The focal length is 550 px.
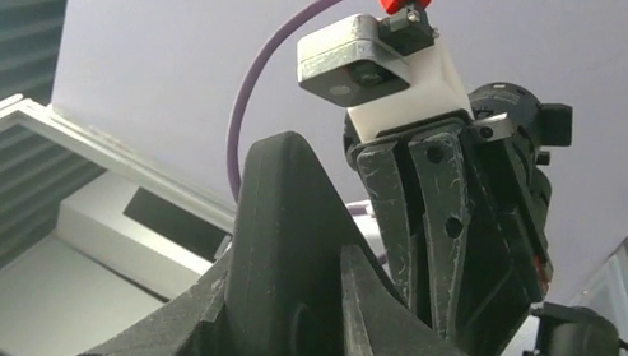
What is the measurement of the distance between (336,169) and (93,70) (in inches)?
16.34

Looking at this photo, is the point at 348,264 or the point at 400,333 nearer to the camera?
the point at 400,333

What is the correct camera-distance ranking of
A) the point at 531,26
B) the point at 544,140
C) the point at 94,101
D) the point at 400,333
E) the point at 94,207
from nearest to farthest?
the point at 400,333
the point at 544,140
the point at 531,26
the point at 94,101
the point at 94,207

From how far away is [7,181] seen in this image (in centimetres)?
302.8

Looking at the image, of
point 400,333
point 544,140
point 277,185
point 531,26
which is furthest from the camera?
point 531,26

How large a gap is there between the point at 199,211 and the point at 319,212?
0.782 metres

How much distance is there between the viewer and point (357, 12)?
696mm

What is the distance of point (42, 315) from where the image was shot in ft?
10.516

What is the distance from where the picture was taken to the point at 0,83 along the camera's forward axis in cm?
262.6

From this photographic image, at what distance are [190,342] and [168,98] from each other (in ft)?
2.646

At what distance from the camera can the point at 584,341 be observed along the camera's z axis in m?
0.447

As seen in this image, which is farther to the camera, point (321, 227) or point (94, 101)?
point (94, 101)

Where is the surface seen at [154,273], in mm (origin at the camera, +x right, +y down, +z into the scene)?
(-1028, 617, 3556)

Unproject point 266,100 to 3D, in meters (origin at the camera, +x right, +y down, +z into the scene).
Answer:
(-0.068, -0.111, 0.794)

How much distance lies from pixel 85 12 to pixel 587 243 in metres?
0.793

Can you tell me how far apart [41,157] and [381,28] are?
11.111ft

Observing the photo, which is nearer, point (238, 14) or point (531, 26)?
point (531, 26)

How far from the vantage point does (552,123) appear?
1.113ft

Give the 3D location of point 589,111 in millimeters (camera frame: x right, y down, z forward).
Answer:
(333, -80, 667)

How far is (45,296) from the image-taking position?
3.306 metres

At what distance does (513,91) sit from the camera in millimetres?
342

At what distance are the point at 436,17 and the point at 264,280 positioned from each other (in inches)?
24.84

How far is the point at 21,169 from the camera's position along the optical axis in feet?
10.124
